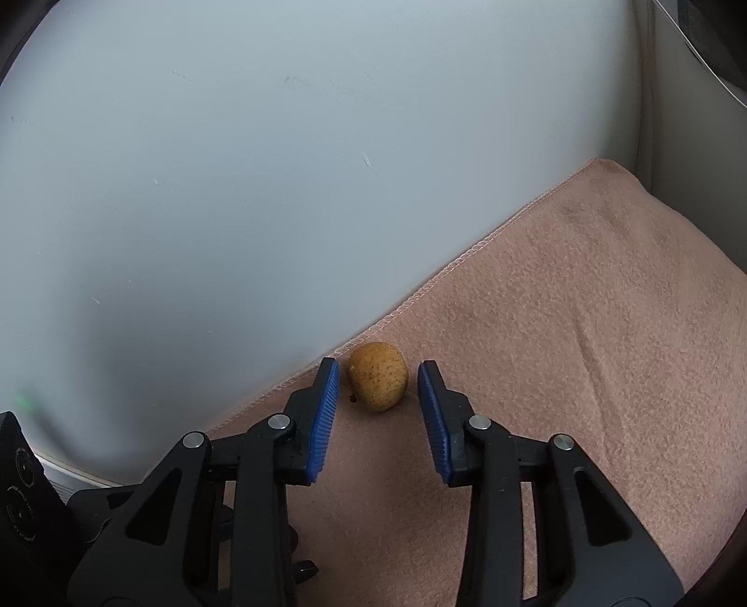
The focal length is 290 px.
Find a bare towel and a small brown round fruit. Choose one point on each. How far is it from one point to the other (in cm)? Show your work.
Bare towel: at (595, 319), depth: about 10.2 cm
Small brown round fruit: at (377, 367), depth: about 11.0 cm
Difference across the image: about 10.1 cm
Depth difference = 11.0 - 10.2 = 0.8 cm
Straight-line distance = sqrt(difference across the image^2 + depth difference^2) = sqrt(10.1^2 + 0.8^2) = 10.1 cm
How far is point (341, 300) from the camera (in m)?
0.12
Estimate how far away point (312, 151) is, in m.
0.08
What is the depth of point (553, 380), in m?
0.10
